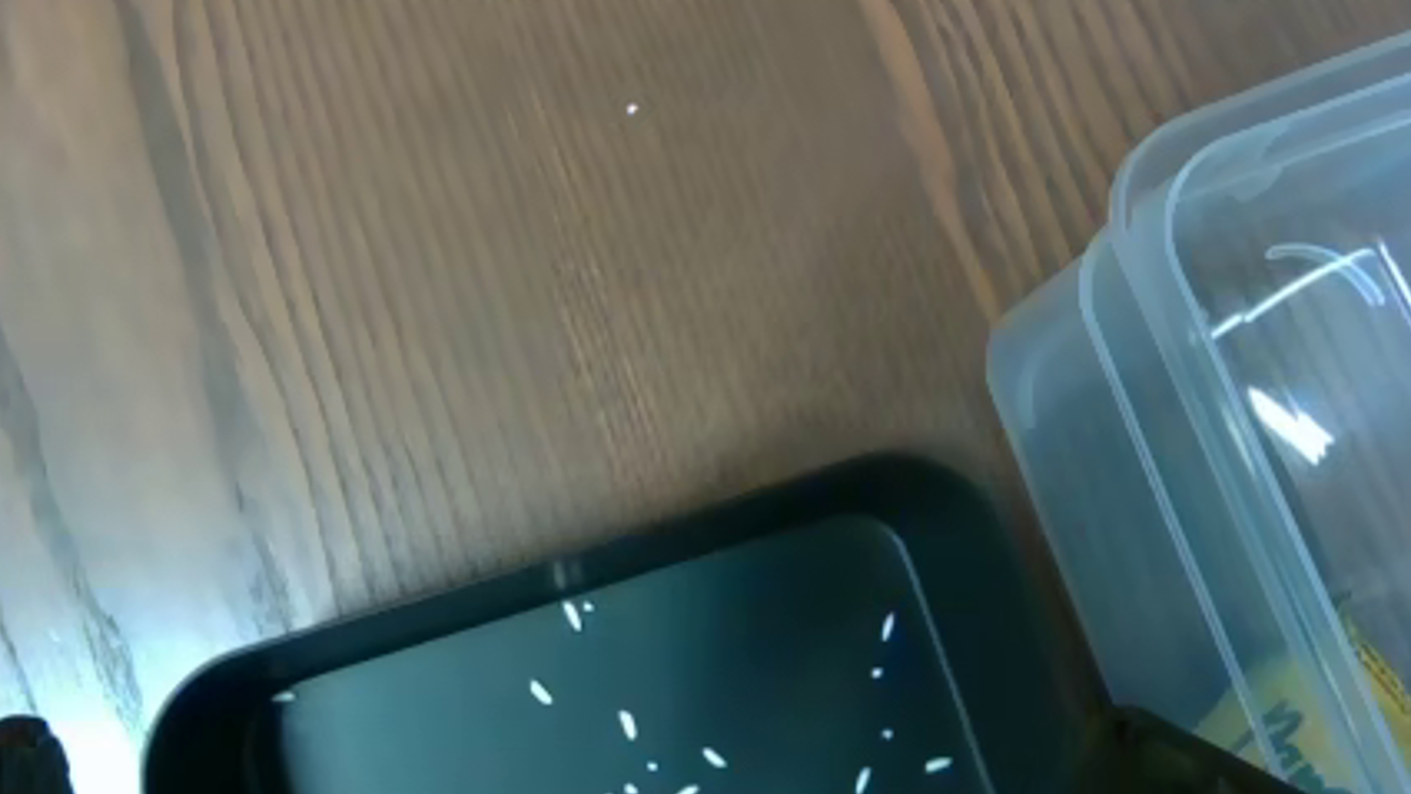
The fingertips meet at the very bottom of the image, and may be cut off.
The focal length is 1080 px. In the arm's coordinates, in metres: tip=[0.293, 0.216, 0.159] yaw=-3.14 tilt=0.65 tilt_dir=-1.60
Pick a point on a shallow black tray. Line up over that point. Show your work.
Shallow black tray: pixel (210, 722)
Where the gripper would land: (540, 669)
Gap right in the picture ≈ -0.076 m
Gap up in the picture ≈ -0.013 m
Picture right, in the arm's axes = (cos(yaw), sin(yaw)) = (cos(-3.14), sin(-3.14)) = (-1.000, -0.002)
Picture up, in the arm's axes = (-sin(yaw), cos(yaw)) = (0.002, -1.000)
Move = gap right * picture right + gap up * picture up = -0.076 * (-1.000, -0.002) + (-0.013) * (0.002, -1.000) = (0.076, 0.013) m
Goal = tip + move = (0.293, 0.216) + (0.076, 0.013) = (0.369, 0.229) m
Length of the move = sqrt(0.076^2 + 0.013^2) = 0.077 m
Lined up before the move (within 0.02 m)? 0.077 >= 0.02, so no
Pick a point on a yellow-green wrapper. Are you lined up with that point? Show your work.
Yellow-green wrapper: pixel (1352, 739)
Where the gripper would land: (540, 669)
Gap right in the picture ≈ 0.126 m
Gap up in the picture ≈ -0.005 m
Picture right, in the arm's axes = (cos(yaw), sin(yaw)) = (cos(-3.14), sin(-3.14)) = (-1.000, -0.002)
Picture up, in the arm's axes = (-sin(yaw), cos(yaw)) = (0.002, -1.000)
Move = gap right * picture right + gap up * picture up = 0.126 * (-1.000, -0.002) + (-0.005) * (0.002, -1.000) = (-0.126, 0.005) m
Goal = tip + move = (0.293, 0.216) + (-0.126, 0.005) = (0.167, 0.221) m
Length of the move = sqrt((-0.126)^2 + 0.005^2) = 0.126 m
Lined up (within 0.02 m)? 0.126 >= 0.02, so no
